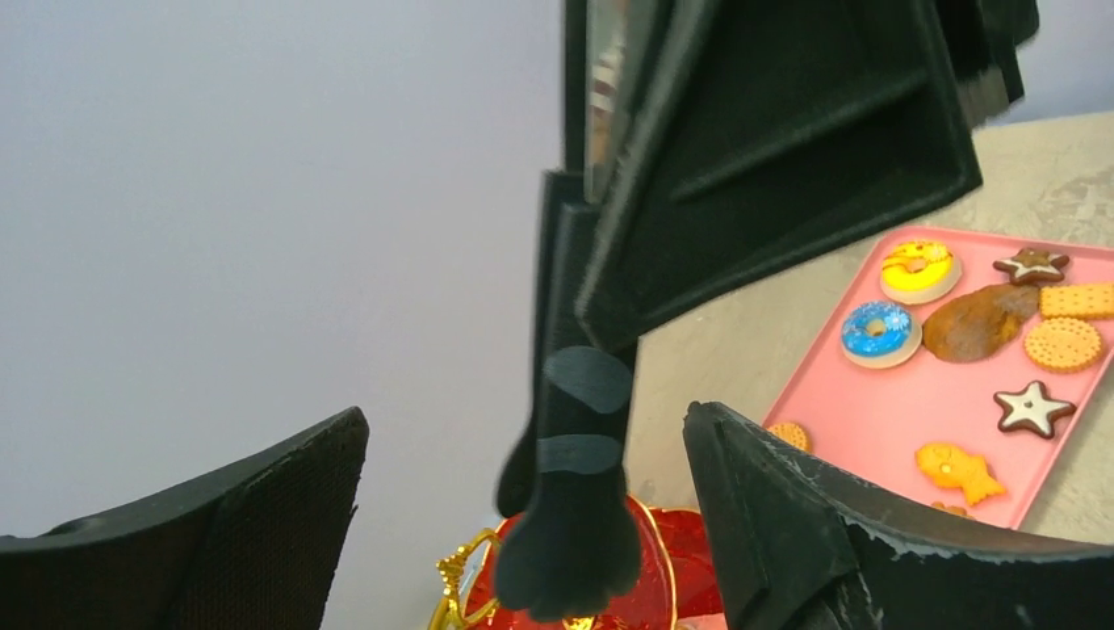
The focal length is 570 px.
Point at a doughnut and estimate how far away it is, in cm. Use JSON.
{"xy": [879, 337], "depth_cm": 52.9}
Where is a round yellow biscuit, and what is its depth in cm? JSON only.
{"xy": [1066, 340], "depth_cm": 45.0}
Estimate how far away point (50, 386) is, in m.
0.490
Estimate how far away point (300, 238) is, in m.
0.602
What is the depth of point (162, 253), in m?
0.529
